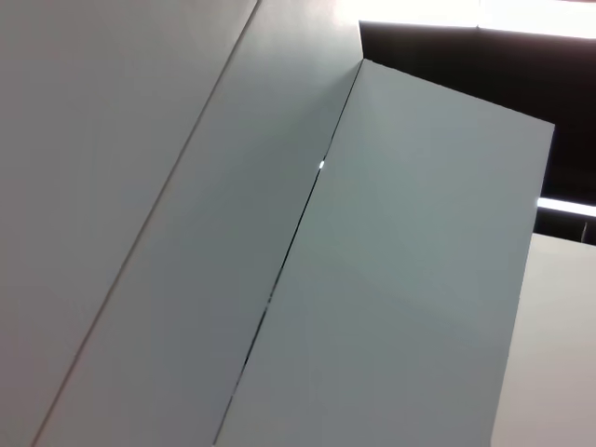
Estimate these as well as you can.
Q1. Could you tell me how far apart the spot at pixel (522, 42) and the spot at pixel (562, 132) really are in meters? Round it.
A1. 0.8 meters

Q2. Could you tell me how far apart the spot at pixel (237, 20) and the spot at pixel (576, 119) really are in meters? Round it.
A2. 3.6 meters

Q3. Could you tell me how far apart the spot at pixel (497, 44) and the spot at pixel (582, 344) really are in meters? Round it.
A3. 1.8 meters

